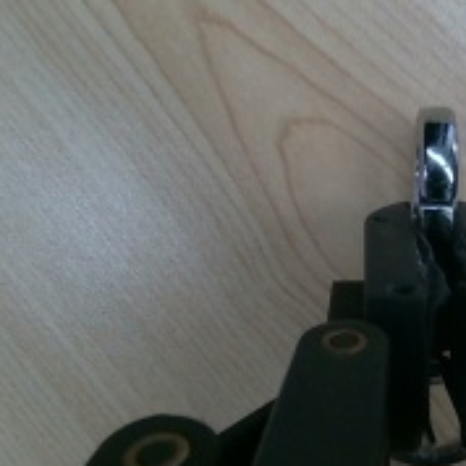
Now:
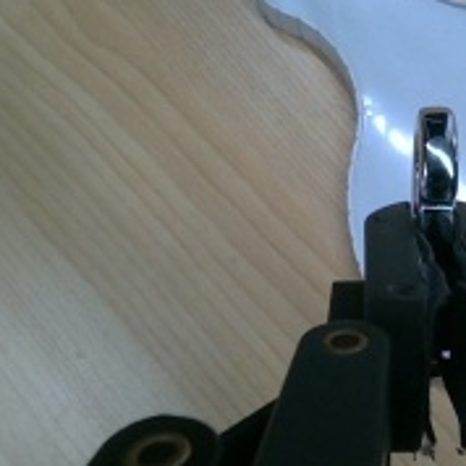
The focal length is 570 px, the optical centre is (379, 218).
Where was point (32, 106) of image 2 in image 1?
out of view
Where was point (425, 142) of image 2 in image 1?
moved
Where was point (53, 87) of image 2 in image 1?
out of view
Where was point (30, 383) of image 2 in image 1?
out of view
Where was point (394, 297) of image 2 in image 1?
on the gripper
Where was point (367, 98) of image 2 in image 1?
out of view
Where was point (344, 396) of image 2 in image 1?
on the gripper
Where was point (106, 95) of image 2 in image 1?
out of view
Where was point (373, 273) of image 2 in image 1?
on the gripper
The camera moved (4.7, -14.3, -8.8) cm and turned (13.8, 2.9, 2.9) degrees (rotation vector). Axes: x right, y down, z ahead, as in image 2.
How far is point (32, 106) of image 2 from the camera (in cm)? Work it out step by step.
In image 1: out of view, so can't triangulate
Estimated depth: about 25.3 cm
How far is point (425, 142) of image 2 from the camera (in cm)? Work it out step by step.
In image 1: it moved, so can't triangulate
Estimated depth: about 10.5 cm
